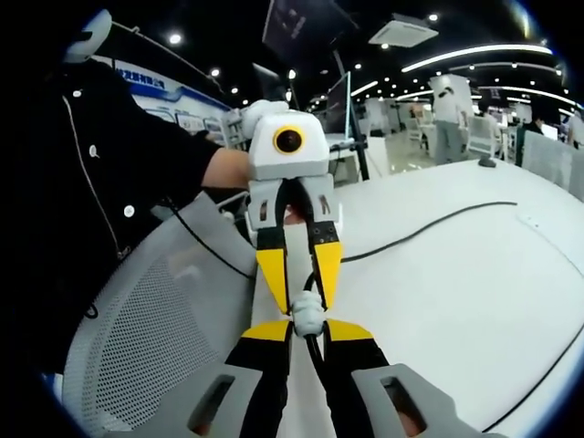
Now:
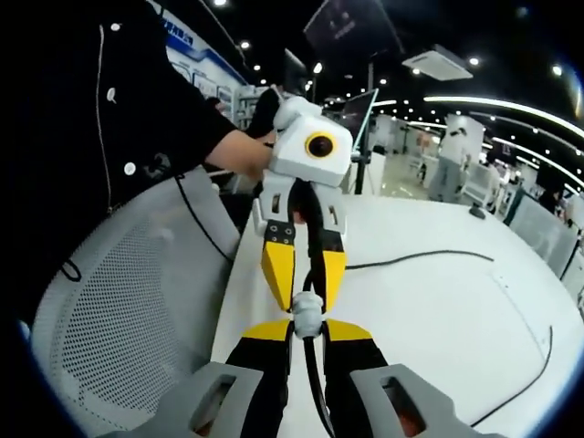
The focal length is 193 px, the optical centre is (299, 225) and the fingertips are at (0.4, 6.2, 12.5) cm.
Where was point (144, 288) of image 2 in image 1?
[172, 322]
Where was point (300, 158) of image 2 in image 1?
[275, 158]
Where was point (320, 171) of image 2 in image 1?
[299, 164]
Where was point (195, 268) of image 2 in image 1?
[219, 293]
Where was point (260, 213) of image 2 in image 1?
[250, 224]
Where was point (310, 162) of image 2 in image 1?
[286, 160]
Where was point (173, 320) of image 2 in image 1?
[212, 350]
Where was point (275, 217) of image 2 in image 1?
[263, 225]
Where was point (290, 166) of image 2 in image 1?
[269, 170]
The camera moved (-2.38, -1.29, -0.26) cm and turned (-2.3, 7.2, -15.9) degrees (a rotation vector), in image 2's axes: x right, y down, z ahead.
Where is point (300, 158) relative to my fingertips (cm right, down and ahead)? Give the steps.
Match in image 1: (275, 158)
Lens distortion: small
Without the rotation = (275, 158) rotated by (2.3, -7.2, 15.9) degrees = (271, 140)
Parallax in x = 271 - 300 = -29 px
Pixels from centre = 271 - 299 = -28 px
Depth = (focal length × move right - pixels from centre × move ahead) / parallax = (193 × (-2.38) - (-28) × (-0.26)) / (-29) = (-459.34 - 7.28) / (-29) = -466.62 / (-29) = 16.1 cm
Right of the camera ≈ 0.1 cm
Down from the camera ≈ -5.9 cm
From the fingertips = (right, down, depth) - fingertips = (0.1, -5.9, 16.1) - (0.4, 6.2, 12.5) = (-0.3, -12.1, 3.6) cm
Between the fingers? no
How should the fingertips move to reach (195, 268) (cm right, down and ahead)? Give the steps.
Match in image 1: (219, 293)
Lens distortion: large, but it mostly cancels out here
Without the rotation = (219, 293) rotated by (2.3, -7.2, 15.9) degrees = (174, 260)
Parallax in x = 174 - 195 = -21 px
Pixels from centre = 174 - 299 = -125 px
Depth = (focal length × move right - pixels from centre × move ahead) / parallax = (193 × (-2.38) - (-125) × (-0.26)) / (-21) = (-459.34 - 32.5) / (-21) = -491.84 / (-21) = 23.4 cm
Right of the camera ≈ -14.3 cm
Down from the camera ≈ 5.9 cm
From the fingertips = (right, down, depth) - fingertips = (-14.3, 5.9, 23.4) - (0.4, 6.2, 12.5) = (-14.7, -0.3, 10.9) cm
Between the fingers? no
